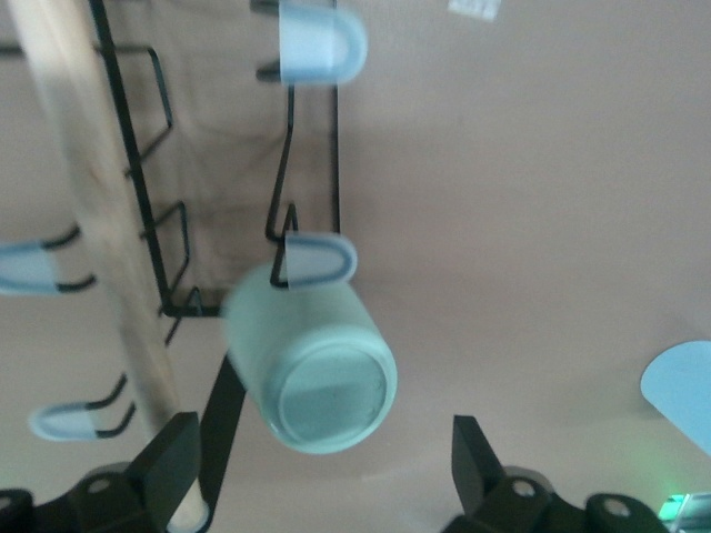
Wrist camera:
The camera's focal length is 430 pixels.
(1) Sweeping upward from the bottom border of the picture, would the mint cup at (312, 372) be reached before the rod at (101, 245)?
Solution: yes
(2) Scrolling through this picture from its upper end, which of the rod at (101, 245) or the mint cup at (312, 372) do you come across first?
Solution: the rod
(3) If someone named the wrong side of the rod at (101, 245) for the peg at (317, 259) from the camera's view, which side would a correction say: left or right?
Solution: right
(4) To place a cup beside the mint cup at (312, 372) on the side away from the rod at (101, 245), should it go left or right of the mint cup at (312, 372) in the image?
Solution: right
